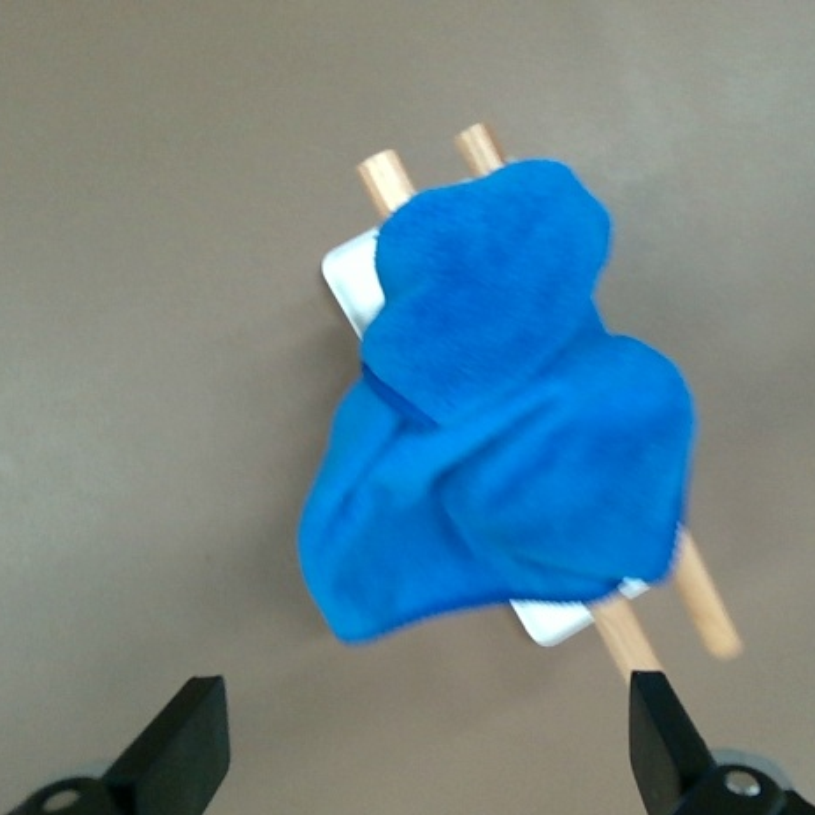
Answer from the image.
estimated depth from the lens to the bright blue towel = 22.9 cm
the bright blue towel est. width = 12.7 cm
